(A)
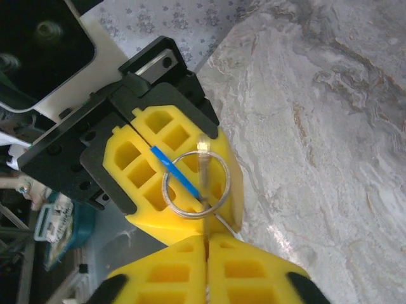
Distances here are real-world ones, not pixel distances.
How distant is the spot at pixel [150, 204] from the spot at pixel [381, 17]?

around 452 millimeters

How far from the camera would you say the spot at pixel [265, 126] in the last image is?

around 454 millimeters

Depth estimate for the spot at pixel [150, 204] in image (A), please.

around 94 millimeters

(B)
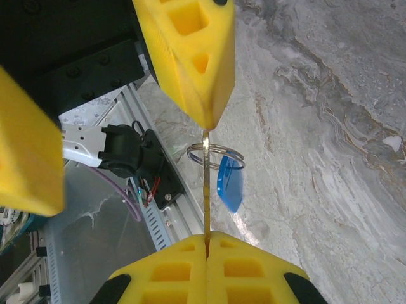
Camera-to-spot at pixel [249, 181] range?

around 420 millimeters

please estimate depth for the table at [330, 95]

around 384 millimeters

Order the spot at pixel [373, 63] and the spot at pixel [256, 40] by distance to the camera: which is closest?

the spot at pixel [373, 63]

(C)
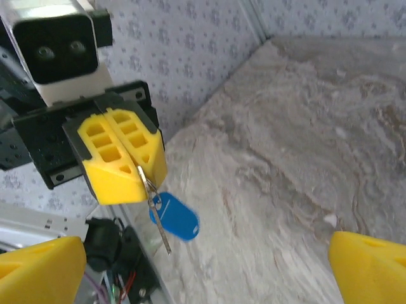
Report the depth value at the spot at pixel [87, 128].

around 157 millimeters

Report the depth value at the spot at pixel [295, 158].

around 500 millimeters

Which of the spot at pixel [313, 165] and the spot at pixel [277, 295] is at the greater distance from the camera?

the spot at pixel [313, 165]

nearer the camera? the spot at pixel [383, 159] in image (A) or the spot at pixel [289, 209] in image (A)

the spot at pixel [383, 159] in image (A)

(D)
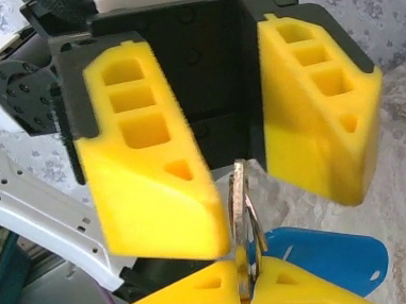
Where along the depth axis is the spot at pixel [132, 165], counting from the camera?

around 92 millimeters

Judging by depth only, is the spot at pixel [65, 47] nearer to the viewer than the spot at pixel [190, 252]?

no

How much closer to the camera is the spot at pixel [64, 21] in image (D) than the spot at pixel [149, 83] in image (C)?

528 millimeters

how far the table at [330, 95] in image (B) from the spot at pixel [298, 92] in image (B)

around 52 millimeters

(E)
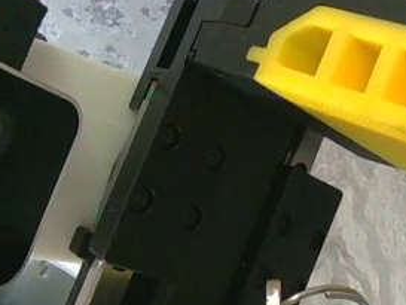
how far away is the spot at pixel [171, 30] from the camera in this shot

around 153 millimeters

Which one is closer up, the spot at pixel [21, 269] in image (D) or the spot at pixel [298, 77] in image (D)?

the spot at pixel [298, 77] in image (D)

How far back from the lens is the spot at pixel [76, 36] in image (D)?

around 143 millimeters

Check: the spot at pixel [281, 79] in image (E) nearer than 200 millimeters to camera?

yes

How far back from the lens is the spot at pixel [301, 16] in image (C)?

around 715 millimeters

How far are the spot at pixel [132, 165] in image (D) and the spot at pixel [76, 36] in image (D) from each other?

around 72 millimeters

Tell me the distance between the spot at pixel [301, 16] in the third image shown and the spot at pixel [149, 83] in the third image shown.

around 488 millimeters

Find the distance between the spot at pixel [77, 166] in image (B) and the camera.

around 762 millimeters

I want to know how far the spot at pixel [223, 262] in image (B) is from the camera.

around 70 millimeters

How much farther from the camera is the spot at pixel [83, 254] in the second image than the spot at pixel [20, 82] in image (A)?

536 millimeters

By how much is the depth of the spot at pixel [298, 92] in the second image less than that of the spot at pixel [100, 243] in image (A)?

315 millimeters

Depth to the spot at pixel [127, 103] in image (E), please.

around 155 millimeters

